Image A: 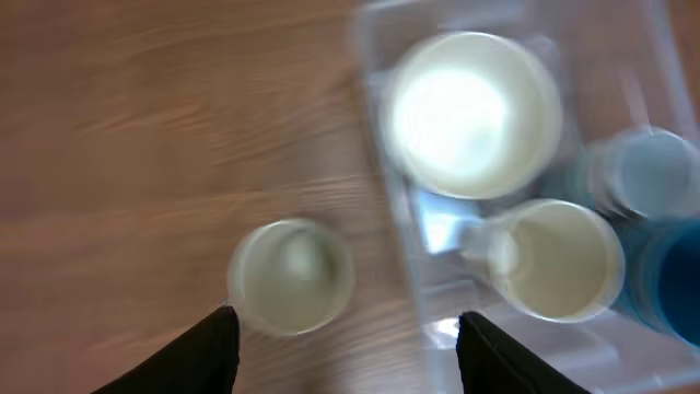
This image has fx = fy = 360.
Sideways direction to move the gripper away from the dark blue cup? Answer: left
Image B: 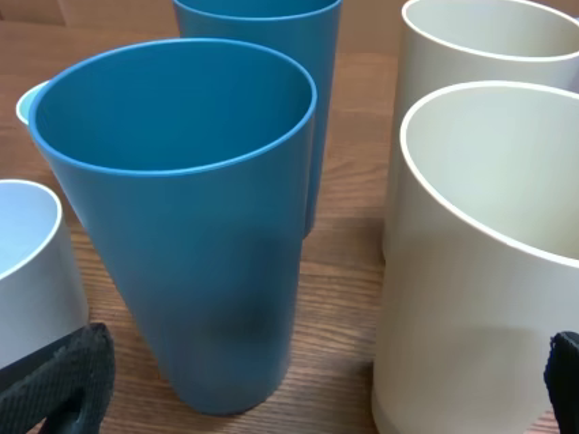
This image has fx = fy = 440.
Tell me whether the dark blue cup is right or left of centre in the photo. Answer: left
